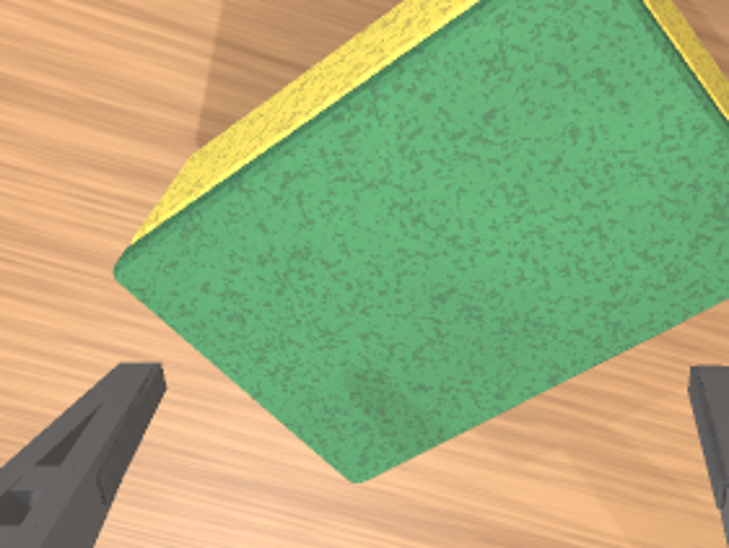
Seen from the camera, of the surface at 239,507 and the sponge seen at 470,198 the further one is the surface at 239,507.
Comparing the surface at 221,255 with the surface at 608,370, the nearer to the camera is the surface at 221,255.
The straight-line distance between the sponge seen at 470,198 and the surface at 712,175 is 3 centimetres.
The surface at 182,274 is at a depth of 14 centimetres.
The straight-line distance between the surface at 221,255 and the surface at 239,507 is 11 centimetres.
Measured from the camera, the farther of the surface at 128,266 and the surface at 712,175 is the surface at 128,266.
